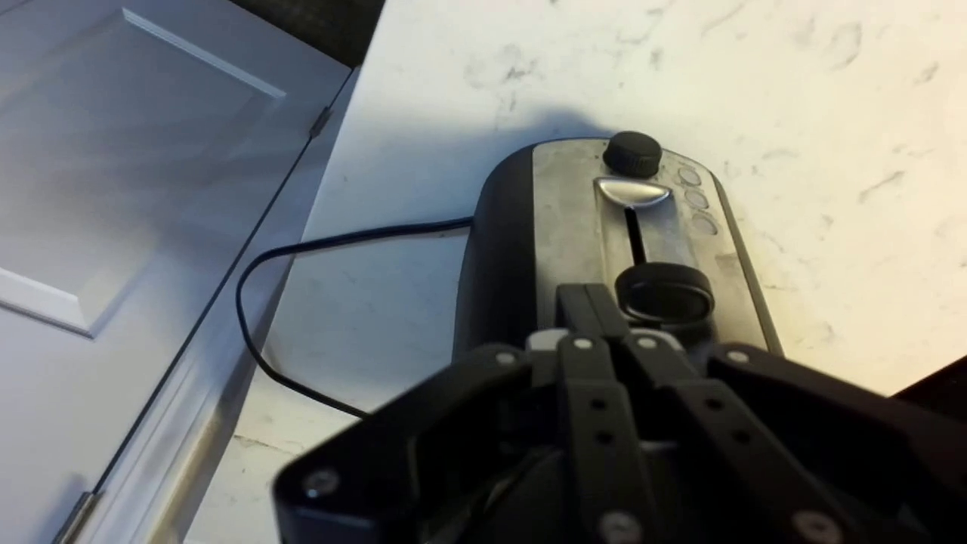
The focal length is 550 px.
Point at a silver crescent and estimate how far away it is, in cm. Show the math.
Location: (635, 192)
Edge pixels: (597, 188), (664, 199)
Apparent size = sqrt((664 - 597)^2 + (199 - 188)^2) = 68 px
True size: about 3.5 cm
Depth = focal length * true size / apparent size = 550 * 3.5 / 68 = 28.3 cm
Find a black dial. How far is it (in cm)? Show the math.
Location: (634, 154)
Edge pixels: (606, 149), (660, 160)
Apparent size = sqrt((660 - 606)^2 + (160 - 149)^2) = 55 px
True size: about 2.8 cm
Depth = focal length * true size / apparent size = 550 * 2.8 / 55 = 28.0 cm
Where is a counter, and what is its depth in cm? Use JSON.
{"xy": [868, 189], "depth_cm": 34.3}
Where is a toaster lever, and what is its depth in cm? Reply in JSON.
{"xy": [665, 292], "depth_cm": 22.1}
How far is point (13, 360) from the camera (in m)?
0.562
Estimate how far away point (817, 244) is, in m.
0.377
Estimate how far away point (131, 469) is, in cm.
54.8
